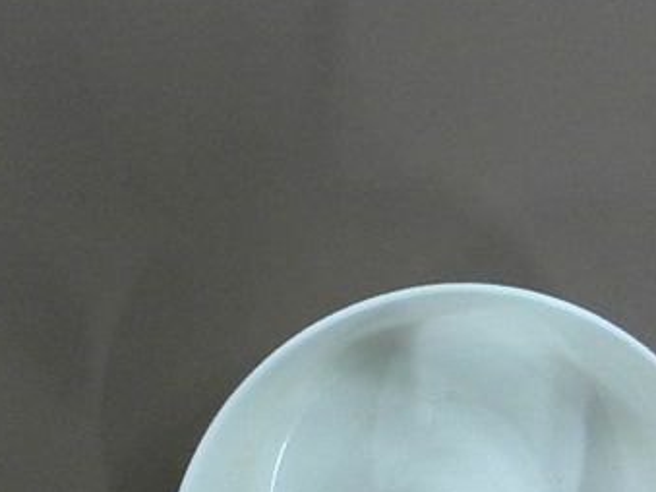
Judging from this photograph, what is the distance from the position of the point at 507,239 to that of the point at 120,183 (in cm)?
9.4

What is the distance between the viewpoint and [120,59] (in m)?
0.22

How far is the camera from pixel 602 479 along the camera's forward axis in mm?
213

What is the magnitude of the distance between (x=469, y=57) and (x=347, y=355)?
0.08 m

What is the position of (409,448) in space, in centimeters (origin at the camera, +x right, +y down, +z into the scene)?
(2.0, 4.9, 21.9)

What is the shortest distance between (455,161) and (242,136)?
0.05 metres

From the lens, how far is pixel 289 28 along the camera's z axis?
0.711 feet

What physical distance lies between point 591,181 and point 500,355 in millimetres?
47

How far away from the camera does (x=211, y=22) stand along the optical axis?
0.22m

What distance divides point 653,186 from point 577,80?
0.03m

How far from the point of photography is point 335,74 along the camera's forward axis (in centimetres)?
21.6

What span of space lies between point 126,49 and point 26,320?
0.07m

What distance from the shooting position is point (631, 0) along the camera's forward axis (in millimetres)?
213

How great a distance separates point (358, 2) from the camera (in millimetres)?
216

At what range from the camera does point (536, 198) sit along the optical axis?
0.21 meters

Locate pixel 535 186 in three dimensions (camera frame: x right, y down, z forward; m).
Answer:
(0.050, -0.014, 0.215)

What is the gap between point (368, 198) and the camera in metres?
0.22

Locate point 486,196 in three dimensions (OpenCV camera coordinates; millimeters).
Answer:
(38, -12, 216)
